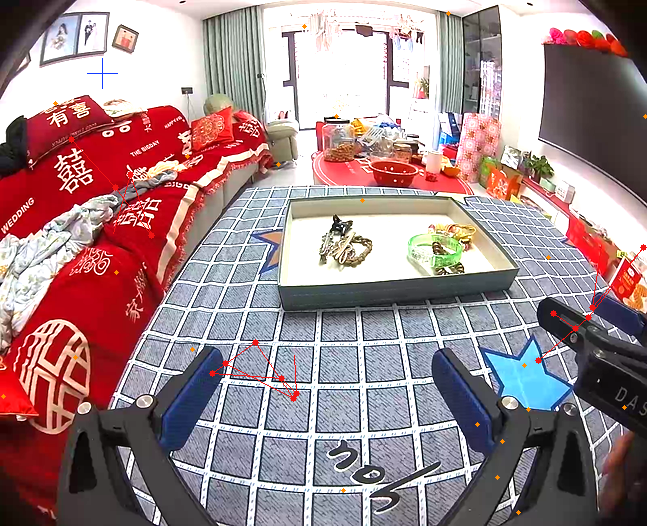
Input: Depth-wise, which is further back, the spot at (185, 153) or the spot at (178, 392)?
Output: spot at (185, 153)
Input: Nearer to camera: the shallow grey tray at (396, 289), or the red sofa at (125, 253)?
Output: shallow grey tray
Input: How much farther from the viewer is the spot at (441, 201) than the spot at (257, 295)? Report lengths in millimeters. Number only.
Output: 126
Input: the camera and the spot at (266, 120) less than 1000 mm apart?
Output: No
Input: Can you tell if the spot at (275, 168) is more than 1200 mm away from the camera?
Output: Yes
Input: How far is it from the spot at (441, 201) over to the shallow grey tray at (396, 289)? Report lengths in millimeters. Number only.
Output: 256
